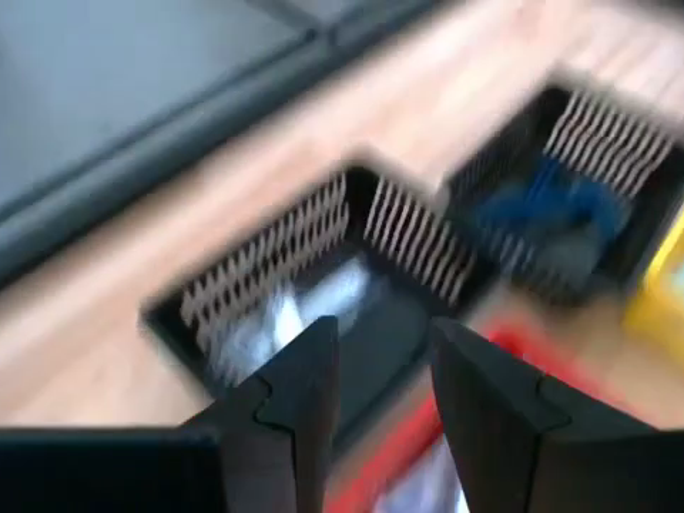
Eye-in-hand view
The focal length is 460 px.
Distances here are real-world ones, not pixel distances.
Input: Can you estimate how far the spot at 329,251 is from the spot at 664,405? A rough figure will do.
Output: 21 centimetres
Input: The spot at 13,188 is how far from the camera? A rough figure will do.
Output: 150 centimetres
Input: How far does the camera sit from the spot at 664,405? A rough figure will do.
Output: 25 centimetres
Input: distance from camera to the spot at 329,251? A rough figure will do.
Output: 30 centimetres
